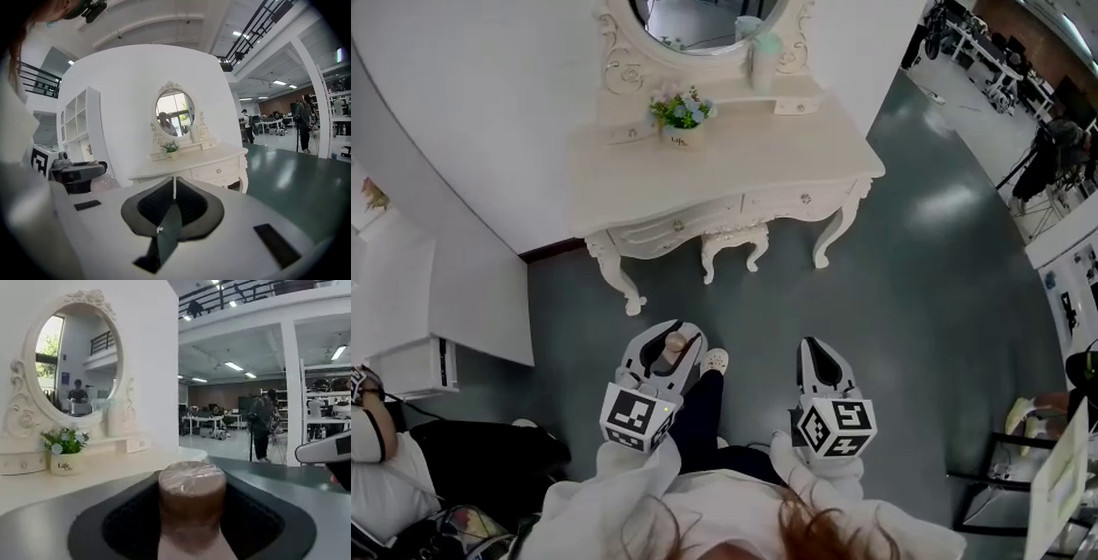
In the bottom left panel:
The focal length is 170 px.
Q: how far apart the surface at (313,286) and the small bottle near (193,510)
A: 382.9 centimeters
Q: What's the depth of the small bottle near (193,510) in this frame?
A: 8.7 centimeters
Q: The surface at (139,486) — depth?
A: 9.2 centimeters
Q: The surface at (262,457) vs the surface at (215,326): is the first one farther from the camera?
A: Yes
Q: is the camera less than 30 centimeters away from the surface at (43,334)
A: No
